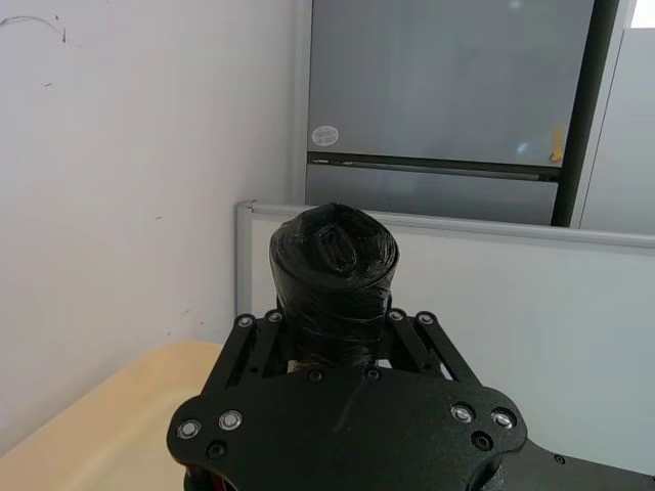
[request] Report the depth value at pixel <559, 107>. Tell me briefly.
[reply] Pixel <559, 107> appears at a camera distance of 103.2 cm.
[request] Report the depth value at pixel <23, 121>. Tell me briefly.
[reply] Pixel <23, 121> appears at a camera distance of 33.0 cm.
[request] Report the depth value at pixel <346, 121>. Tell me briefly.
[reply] Pixel <346, 121> appears at a camera distance of 111.1 cm.
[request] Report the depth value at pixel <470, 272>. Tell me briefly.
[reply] Pixel <470, 272> appears at a camera distance of 69.5 cm.
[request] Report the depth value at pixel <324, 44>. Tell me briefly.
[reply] Pixel <324, 44> appears at a camera distance of 107.2 cm.
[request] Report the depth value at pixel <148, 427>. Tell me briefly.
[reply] Pixel <148, 427> appears at a camera distance of 50.0 cm.
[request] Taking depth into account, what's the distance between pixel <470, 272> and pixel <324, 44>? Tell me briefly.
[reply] As the crow flies, pixel <470, 272> to pixel <324, 44> is 74.1 cm.
